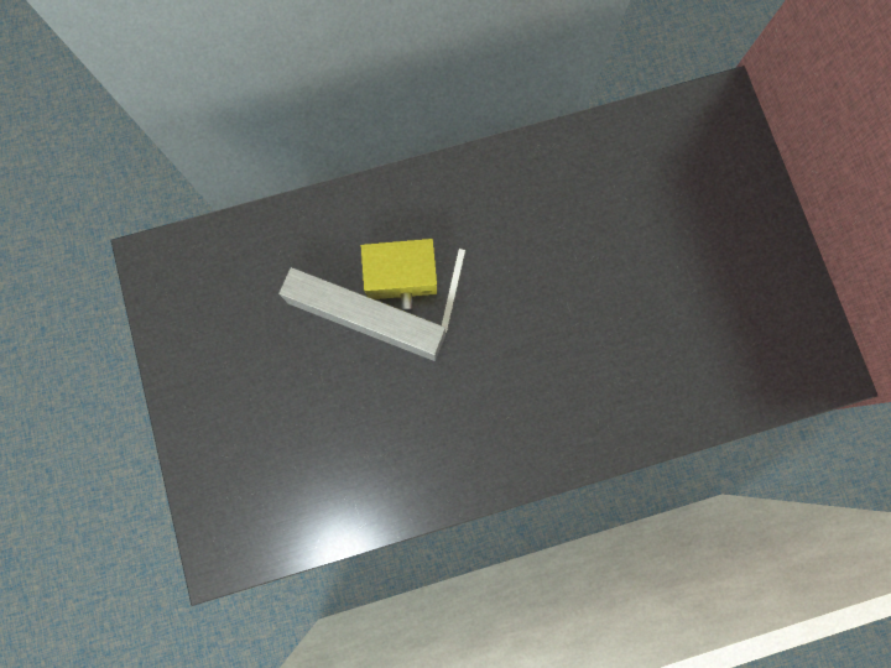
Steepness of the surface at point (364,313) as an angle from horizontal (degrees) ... 0
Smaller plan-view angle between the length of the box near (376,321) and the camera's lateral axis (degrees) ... 22
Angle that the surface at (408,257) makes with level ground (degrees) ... 0
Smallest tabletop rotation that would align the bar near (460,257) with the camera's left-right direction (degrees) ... 77
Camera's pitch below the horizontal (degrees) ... 80
